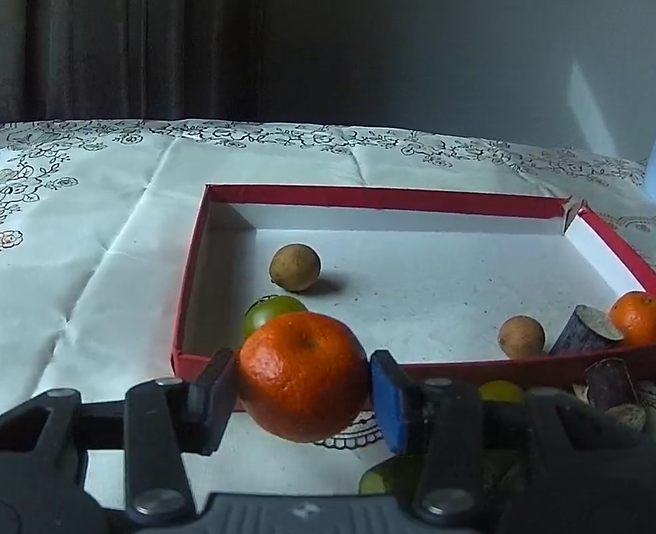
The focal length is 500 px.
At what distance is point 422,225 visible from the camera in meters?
0.386

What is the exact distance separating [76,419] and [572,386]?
0.234 m

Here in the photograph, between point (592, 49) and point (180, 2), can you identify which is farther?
point (592, 49)

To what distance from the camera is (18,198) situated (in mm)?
379

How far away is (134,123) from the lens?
22.99 inches

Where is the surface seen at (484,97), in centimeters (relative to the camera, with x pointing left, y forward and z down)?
(-38.7, 112.1, -40.8)

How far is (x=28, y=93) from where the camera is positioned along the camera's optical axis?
0.620m

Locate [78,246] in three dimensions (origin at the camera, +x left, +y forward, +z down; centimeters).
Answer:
(17.6, 31.9, -1.3)

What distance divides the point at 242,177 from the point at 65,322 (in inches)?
9.58

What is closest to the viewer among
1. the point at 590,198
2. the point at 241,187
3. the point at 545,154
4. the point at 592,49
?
the point at 241,187

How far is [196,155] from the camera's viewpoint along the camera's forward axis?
0.488 meters

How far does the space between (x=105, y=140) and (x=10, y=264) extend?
0.263 meters

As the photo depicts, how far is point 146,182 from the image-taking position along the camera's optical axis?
0.423m

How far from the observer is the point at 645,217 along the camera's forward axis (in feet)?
1.629

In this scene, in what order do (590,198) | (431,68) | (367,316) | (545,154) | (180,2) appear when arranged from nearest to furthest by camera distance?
(367,316) < (590,198) < (545,154) < (180,2) < (431,68)

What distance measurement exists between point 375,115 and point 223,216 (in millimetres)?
971

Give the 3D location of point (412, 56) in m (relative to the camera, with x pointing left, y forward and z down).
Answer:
(-0.215, 1.140, -0.520)

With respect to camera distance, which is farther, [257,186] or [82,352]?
[257,186]

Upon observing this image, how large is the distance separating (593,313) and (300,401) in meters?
0.212

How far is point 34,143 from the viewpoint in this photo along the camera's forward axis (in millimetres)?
487

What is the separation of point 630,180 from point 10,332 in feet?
2.429

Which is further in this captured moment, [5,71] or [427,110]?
[427,110]

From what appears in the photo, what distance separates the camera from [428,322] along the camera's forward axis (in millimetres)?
291
